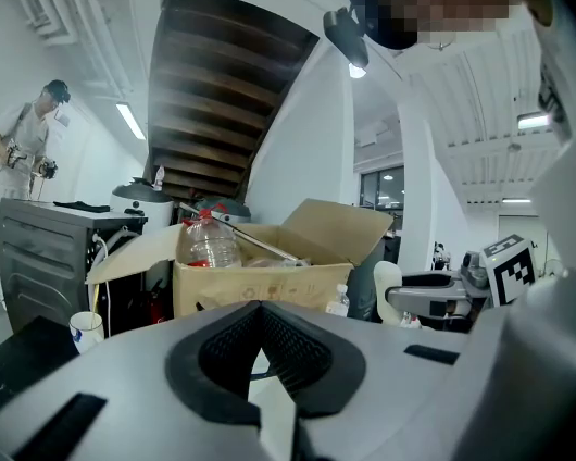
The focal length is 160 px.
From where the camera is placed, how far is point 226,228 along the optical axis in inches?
27.84

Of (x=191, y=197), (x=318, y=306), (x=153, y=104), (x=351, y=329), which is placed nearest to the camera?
(x=351, y=329)

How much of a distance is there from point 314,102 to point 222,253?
1.351m

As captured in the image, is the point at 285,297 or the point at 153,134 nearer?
the point at 285,297

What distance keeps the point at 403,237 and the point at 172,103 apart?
2.438 metres

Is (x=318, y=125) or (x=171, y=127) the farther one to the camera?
(x=171, y=127)

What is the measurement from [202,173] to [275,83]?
1381 millimetres

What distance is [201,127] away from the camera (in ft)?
4.619

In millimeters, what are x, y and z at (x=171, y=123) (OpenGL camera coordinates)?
(-1188, 1118, -1237)

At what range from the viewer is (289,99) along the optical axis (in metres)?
1.583

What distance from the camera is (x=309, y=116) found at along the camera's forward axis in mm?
1190

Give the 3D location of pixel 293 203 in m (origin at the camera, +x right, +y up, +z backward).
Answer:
(0.047, 0.203, -1.242)

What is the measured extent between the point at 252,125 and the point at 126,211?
1.431 meters

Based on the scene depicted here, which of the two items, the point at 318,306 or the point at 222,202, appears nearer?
the point at 318,306

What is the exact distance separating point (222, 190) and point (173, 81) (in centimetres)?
152.3

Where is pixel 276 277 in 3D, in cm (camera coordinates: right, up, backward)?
(-2.8, -12.2, -41.3)

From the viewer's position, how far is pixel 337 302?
473 millimetres

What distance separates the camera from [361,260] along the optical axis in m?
0.555

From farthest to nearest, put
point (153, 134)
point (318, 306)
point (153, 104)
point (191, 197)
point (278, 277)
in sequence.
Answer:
point (191, 197) → point (153, 134) → point (153, 104) → point (318, 306) → point (278, 277)

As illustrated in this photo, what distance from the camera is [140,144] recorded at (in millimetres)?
2488

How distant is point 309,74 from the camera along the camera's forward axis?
4.086ft

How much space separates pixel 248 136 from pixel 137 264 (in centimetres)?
184.3

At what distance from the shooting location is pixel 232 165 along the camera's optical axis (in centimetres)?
192.2
